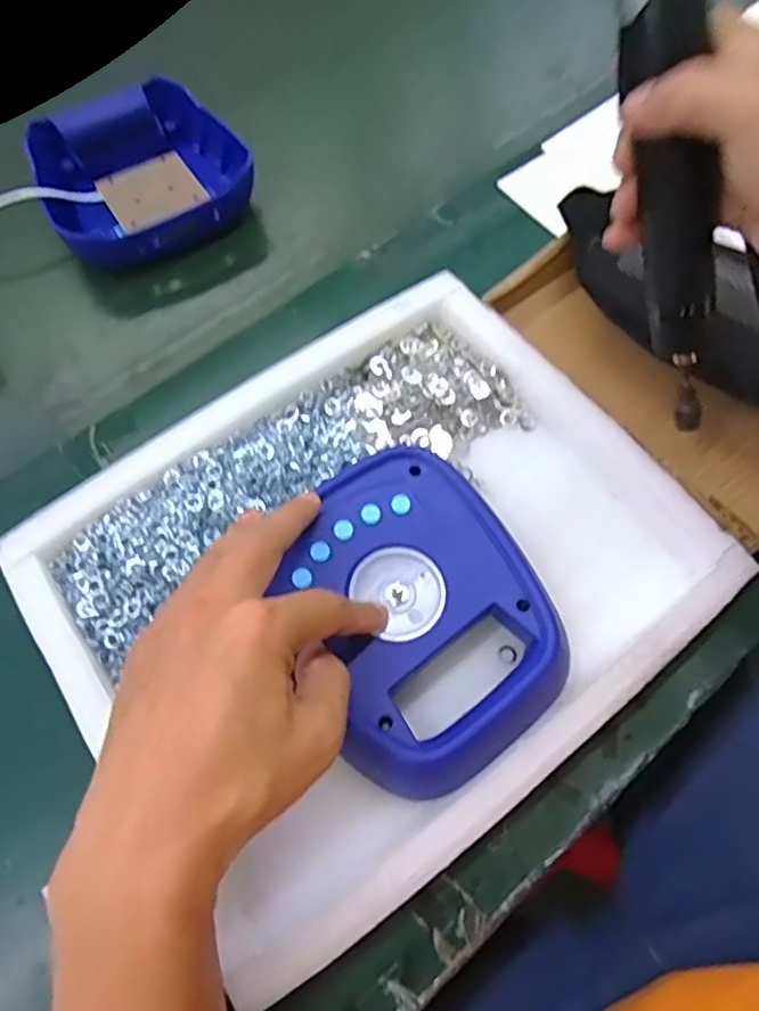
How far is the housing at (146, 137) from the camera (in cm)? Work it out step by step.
Opposite edges: (47, 214), (245, 144)
Physical size ≈ 18.1 cm
Size in pixels = √((245 - 47)² + (214 - 144)²) = 210 px
Focal length ≈ 670 px
Depth = focal length × physical size / size in pixels = 670 × 18.1 / 210 = 57.7 cm
